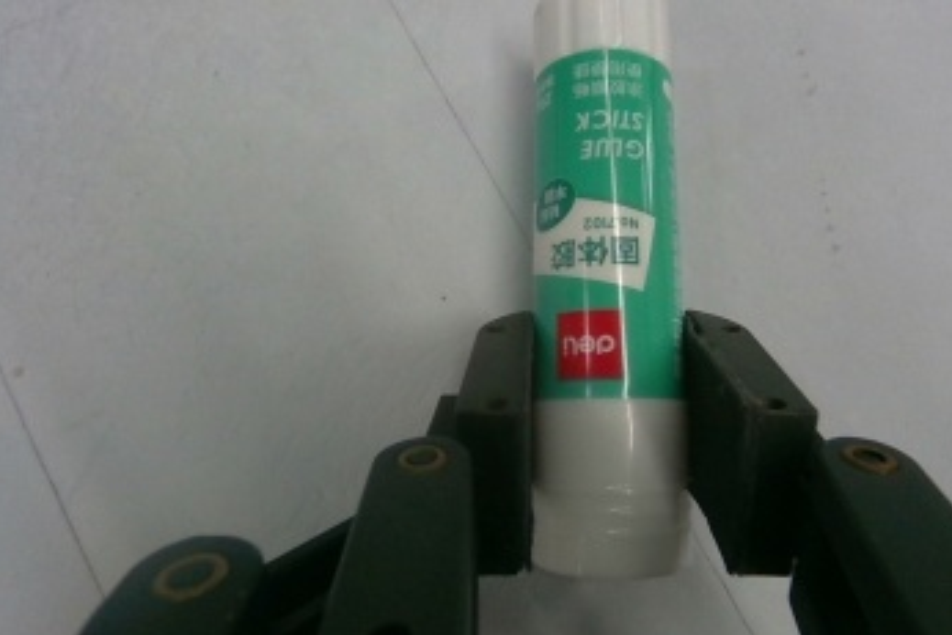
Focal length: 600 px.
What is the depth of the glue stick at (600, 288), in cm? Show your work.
Physical size: about 2.0 cm
Endpoints: (535, 288), (678, 288)
Size in the image = 678 - 535 = 143 px
Depth = focal length * physical size / size in the image = 600 * 2.0 / 143 = 8.4 cm
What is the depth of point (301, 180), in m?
0.12
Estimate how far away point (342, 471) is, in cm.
10.8
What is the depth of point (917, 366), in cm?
12.2
